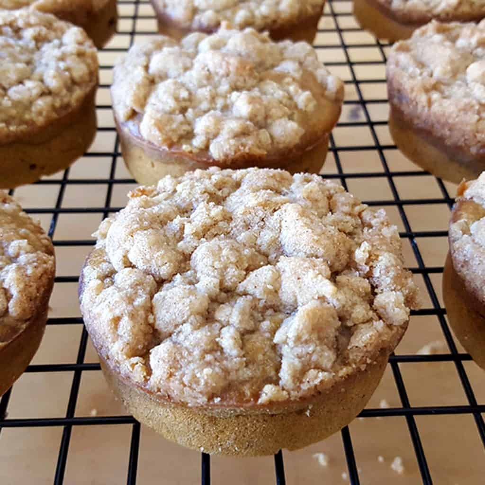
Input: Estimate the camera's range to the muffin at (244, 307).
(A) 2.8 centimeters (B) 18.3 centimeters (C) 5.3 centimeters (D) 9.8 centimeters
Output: B
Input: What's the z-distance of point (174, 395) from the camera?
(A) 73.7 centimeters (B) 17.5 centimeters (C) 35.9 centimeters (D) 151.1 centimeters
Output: B
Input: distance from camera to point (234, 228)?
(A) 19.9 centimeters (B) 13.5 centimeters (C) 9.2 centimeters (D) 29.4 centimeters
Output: A
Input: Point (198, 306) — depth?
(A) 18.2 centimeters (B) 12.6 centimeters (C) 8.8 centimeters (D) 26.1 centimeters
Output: A
